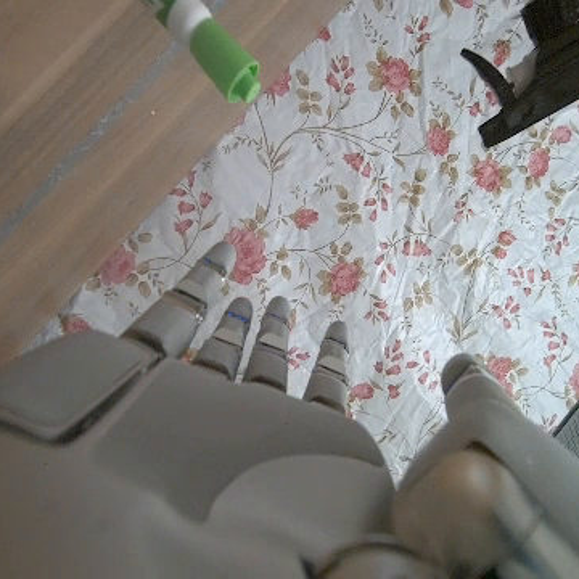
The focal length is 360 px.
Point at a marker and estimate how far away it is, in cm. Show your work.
Pixel: (205, 37)
Opposite edges: (192, 55), (222, 29)
Apparent size = √((222 − 192)² + (55 − 29)²) = 40 px
True size ≈ 1.5 cm
Depth = focal length × true size ÷ apparent size = 360 × 1.5 ÷ 40 = 13.5 cm
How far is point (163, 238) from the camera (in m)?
0.57
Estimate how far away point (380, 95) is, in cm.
61.1
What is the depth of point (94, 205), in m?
0.39
